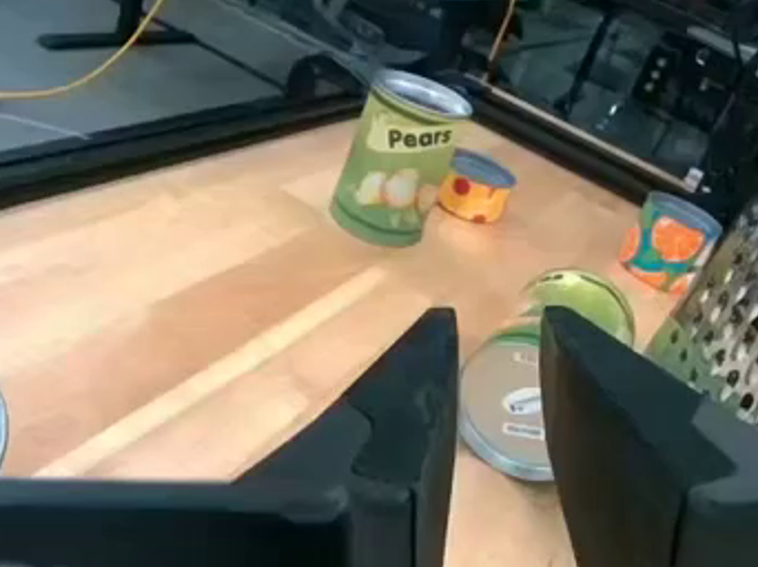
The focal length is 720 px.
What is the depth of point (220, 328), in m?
0.342
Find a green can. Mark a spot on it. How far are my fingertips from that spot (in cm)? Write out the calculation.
Where the fingertips would meet: pixel (494, 334), depth ≈ 11.0 cm
Green can: pixel (413, 114), depth ≈ 43.2 cm
Forward = object depth - fingertip depth = 43.2 - 11.0 = 32.2 cm
Right of the fingertips ≈ -1.9 cm
Down from the fingertips ≈ -7.6 cm
Distance = √(forward² + right² + down²) = √(32.2² + (-1.9)² + (-7.6)²) = 33.1 cm
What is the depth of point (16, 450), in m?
0.247
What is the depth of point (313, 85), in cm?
66.3
